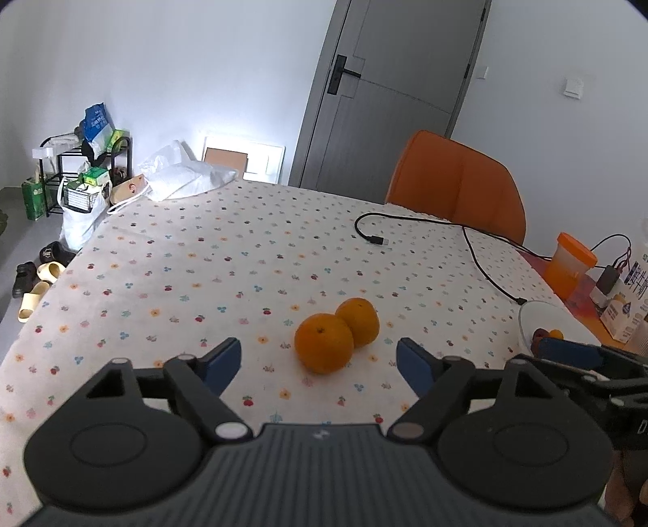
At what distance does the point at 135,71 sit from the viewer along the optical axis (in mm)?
1168

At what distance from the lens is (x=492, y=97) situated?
1220mm

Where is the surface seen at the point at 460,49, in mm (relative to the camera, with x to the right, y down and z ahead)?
(834, -1318, 1291)

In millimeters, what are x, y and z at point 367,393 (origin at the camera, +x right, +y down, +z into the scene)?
(34, 89, 204)

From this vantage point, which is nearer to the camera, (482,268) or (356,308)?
(356,308)

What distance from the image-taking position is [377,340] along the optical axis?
253 millimetres

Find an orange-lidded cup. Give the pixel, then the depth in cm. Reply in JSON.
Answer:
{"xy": [570, 264], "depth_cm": 42.6}

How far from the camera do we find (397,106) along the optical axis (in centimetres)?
149.5

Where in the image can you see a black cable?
(466, 234)

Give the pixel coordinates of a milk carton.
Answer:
[625,312]

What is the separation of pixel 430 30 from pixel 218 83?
1.23 metres

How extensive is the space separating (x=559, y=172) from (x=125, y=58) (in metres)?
2.20

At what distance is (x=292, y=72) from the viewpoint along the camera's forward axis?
4.419ft

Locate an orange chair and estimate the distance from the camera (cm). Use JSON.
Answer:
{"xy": [458, 182], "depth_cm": 76.7}

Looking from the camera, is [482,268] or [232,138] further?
[232,138]

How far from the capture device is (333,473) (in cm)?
4.7

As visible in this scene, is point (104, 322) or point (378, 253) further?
point (378, 253)

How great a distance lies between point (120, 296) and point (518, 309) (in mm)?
476

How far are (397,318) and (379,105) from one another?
61.72 inches

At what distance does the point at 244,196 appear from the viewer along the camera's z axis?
1.407 feet

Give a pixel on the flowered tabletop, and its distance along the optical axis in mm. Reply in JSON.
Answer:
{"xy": [161, 259], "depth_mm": 265}

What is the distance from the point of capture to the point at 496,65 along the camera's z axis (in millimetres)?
1148
